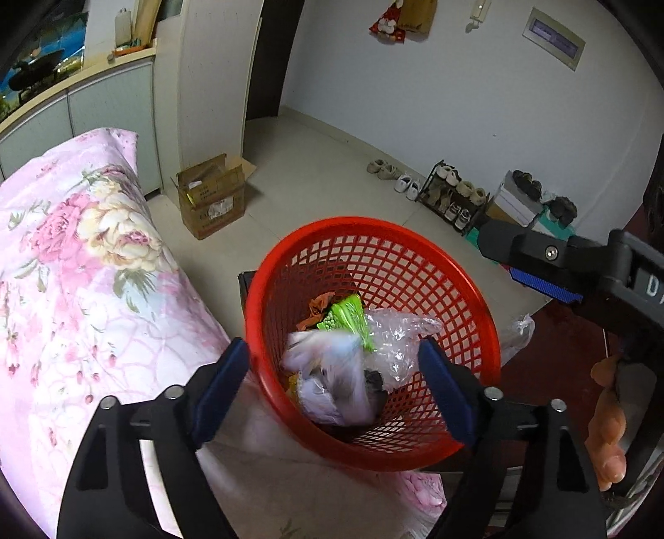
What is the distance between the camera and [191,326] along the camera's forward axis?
0.411ft

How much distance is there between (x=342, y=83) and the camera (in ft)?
5.159

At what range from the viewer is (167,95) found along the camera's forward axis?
615mm

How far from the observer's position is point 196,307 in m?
0.155

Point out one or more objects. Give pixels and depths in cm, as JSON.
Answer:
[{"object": "red basket", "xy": [473, 292], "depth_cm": 21.4}]

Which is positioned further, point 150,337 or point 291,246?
point 291,246

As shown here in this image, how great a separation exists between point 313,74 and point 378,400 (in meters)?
2.284

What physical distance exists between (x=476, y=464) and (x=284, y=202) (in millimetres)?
1304

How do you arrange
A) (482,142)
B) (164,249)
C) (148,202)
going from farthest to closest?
(482,142) > (148,202) > (164,249)

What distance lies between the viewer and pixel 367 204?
55.85 inches

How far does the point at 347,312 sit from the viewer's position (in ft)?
0.805

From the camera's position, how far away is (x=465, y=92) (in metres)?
1.140

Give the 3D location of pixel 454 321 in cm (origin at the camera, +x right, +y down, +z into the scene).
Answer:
(12.3, 4.6, 23.2)

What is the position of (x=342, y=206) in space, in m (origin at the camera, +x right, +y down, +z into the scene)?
(0.059, -0.375, 1.349)

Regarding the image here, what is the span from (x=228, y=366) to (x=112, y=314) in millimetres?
81

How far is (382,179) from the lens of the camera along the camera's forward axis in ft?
5.398

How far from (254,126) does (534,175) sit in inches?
82.63

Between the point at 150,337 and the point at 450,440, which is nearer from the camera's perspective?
the point at 150,337
